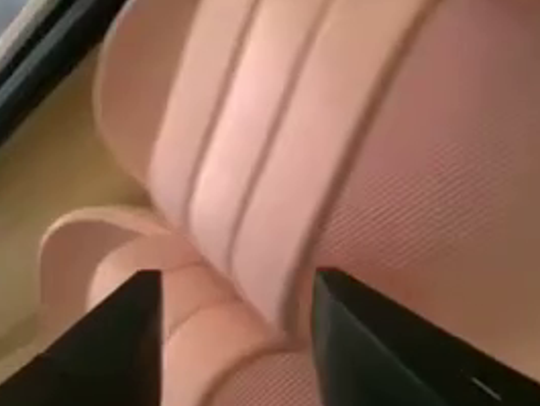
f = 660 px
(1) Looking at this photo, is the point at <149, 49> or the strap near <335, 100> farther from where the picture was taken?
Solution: the point at <149, 49>
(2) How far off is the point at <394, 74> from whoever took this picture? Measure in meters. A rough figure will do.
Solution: about 0.15 meters
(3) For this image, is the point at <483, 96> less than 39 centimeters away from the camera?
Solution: yes
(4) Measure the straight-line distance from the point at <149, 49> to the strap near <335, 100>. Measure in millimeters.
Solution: about 85 millimeters
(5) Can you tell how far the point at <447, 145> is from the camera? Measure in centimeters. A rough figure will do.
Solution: about 16 centimeters
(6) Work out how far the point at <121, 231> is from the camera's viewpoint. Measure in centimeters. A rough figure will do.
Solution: about 24 centimeters
